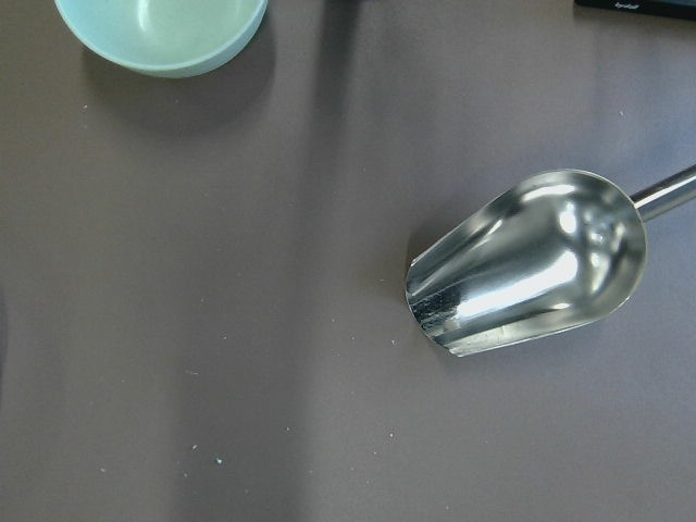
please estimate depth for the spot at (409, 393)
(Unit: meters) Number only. 0.340
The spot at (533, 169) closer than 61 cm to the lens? Yes.
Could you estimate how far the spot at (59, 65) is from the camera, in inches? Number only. 13.8
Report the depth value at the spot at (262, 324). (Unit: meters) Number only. 0.343
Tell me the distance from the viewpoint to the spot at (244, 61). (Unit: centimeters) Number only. 34.9
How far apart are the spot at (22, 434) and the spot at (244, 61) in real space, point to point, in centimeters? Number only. 29.9
